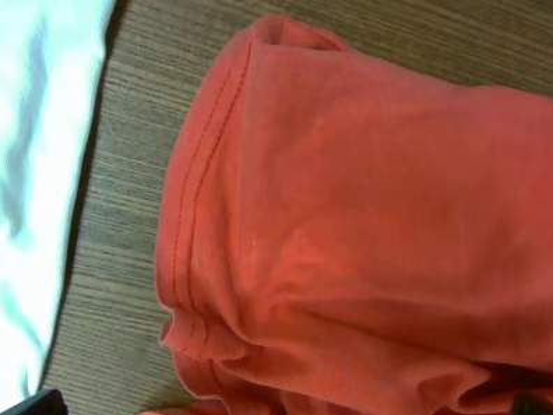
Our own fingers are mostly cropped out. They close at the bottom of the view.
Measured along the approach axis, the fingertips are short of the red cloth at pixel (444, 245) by 0.102 m.
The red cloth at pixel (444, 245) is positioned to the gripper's right.
